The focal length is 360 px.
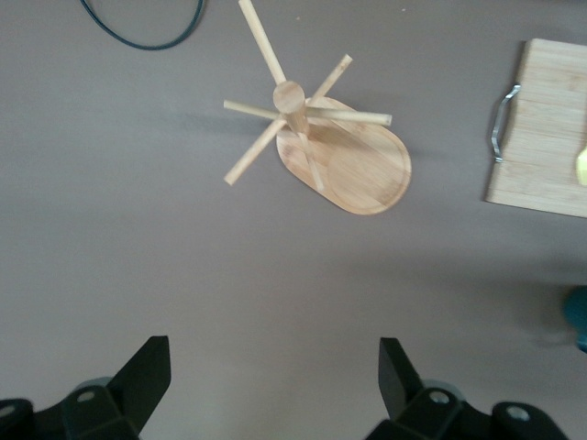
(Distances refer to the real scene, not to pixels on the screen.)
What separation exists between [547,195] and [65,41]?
77.8 centimetres

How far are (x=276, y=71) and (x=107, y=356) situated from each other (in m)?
0.59

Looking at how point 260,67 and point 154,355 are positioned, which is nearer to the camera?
point 154,355

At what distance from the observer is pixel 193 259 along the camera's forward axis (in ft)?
1.96

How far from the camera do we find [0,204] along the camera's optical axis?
0.59 m

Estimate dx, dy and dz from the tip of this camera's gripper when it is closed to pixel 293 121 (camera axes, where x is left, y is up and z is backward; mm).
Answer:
(-7, 156, -160)

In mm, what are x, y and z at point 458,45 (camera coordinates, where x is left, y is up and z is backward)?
(-240, 265, -522)

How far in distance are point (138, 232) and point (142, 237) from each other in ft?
0.04

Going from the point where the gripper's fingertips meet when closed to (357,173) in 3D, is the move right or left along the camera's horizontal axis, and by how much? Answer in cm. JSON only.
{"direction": "right", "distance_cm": 10.5}

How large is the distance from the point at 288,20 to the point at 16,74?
1.433ft

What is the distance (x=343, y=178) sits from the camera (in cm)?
55.5

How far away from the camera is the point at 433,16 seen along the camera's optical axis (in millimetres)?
517

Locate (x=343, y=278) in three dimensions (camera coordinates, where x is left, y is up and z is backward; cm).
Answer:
(-7.8, -9.0, -59.0)

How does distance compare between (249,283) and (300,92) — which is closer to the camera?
(300,92)

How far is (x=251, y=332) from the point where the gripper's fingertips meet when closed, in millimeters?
471

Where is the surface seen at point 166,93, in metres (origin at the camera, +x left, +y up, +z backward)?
(0.203, 0.203, -0.553)

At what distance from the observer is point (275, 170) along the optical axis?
0.57 meters

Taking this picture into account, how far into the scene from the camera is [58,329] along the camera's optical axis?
24.75 inches

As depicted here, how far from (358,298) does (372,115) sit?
364 mm

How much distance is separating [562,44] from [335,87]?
1.064 ft

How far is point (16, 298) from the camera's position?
0.62 meters

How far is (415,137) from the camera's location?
21.57 inches

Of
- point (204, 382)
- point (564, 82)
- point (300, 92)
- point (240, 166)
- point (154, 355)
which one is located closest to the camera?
point (154, 355)

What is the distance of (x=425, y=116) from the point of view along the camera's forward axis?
54.2 cm

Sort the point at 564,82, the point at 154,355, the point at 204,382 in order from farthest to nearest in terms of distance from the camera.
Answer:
1. the point at 204,382
2. the point at 564,82
3. the point at 154,355

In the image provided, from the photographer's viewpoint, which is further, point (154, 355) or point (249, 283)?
point (249, 283)

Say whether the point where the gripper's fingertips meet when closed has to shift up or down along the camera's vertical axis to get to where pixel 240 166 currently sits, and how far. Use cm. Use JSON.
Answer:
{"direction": "up", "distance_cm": 11.3}
